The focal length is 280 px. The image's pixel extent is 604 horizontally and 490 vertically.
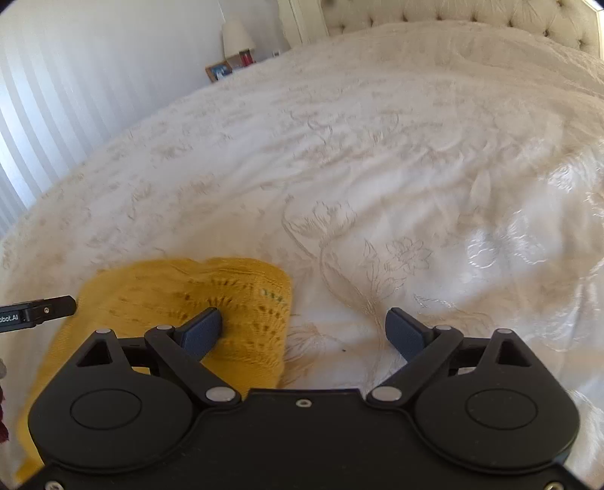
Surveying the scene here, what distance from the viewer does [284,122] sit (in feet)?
1.33

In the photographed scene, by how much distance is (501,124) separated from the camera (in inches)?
10.59

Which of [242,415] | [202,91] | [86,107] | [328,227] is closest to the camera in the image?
[242,415]

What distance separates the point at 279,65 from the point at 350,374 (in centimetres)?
108.2

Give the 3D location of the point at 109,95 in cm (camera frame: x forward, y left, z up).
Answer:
(105.1, 103.9, 81.4)

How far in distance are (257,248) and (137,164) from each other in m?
0.43

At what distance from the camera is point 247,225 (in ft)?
0.79

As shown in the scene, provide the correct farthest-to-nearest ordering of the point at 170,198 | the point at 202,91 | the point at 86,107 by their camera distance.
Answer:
the point at 86,107, the point at 202,91, the point at 170,198

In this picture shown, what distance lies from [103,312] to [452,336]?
0.727 feet

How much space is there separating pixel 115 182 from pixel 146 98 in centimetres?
117.7

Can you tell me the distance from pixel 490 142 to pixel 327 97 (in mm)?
319

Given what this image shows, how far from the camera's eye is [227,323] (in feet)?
0.44

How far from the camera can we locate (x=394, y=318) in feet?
0.38

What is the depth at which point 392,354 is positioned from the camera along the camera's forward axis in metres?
0.13

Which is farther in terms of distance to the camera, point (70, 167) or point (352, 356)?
point (70, 167)

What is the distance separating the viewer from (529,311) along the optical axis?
0.12m

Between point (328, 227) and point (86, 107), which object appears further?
point (86, 107)

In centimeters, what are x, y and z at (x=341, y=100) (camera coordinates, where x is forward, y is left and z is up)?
(43.4, -6.1, 25.6)

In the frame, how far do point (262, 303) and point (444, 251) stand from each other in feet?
0.38

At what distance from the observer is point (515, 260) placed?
0.468ft

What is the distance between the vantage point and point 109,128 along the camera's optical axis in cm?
112.5

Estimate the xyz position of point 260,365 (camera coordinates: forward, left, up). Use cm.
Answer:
(12.2, 2.1, -5.5)

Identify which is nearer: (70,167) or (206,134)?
(206,134)
